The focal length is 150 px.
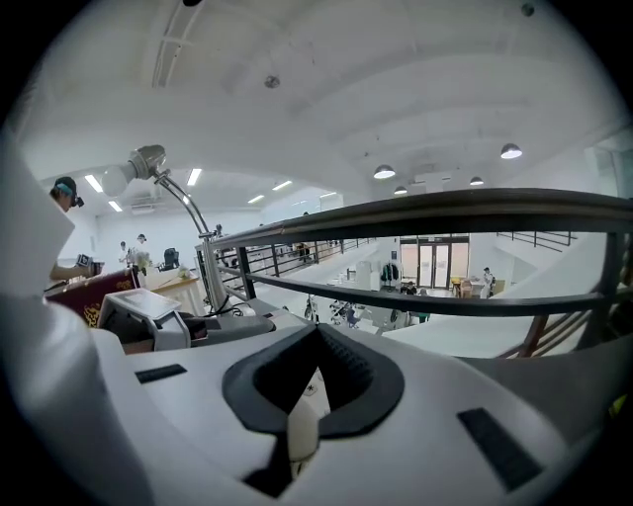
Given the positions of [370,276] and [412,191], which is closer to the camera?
[412,191]

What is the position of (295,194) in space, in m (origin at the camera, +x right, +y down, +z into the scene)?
(-0.990, -2.513, 6.370)

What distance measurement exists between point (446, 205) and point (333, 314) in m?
4.78

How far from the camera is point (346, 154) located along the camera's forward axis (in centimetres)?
438.1

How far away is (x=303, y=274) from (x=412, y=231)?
315.0cm

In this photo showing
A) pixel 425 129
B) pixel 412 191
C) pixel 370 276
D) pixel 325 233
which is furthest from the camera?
pixel 370 276

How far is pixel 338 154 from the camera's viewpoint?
4.26 metres

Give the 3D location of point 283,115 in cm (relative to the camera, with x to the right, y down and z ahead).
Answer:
(-75.4, -300.2, 258.9)

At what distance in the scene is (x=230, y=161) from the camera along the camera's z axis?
2166mm

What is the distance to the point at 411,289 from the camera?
4.61m

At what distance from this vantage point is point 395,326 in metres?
4.27

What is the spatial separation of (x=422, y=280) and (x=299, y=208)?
6.80 meters

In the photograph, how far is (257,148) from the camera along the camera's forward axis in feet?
8.05

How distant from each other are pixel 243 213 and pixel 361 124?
21.012ft

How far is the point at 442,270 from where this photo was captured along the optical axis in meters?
5.69

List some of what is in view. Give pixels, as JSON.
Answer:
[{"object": "telephone", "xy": [302, 420]}]

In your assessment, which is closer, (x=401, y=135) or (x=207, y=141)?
(x=207, y=141)

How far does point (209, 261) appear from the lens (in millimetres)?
291
